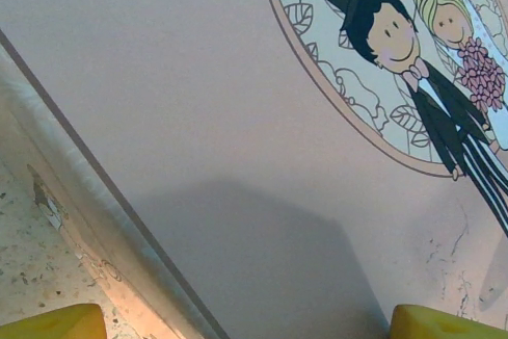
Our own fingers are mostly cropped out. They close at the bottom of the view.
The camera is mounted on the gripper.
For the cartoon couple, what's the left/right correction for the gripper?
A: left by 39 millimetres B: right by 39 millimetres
B: right by 39 millimetres
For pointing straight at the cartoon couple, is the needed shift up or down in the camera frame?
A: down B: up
B: up
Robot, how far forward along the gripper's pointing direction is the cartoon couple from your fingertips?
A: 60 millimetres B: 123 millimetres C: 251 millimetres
A: 60 millimetres
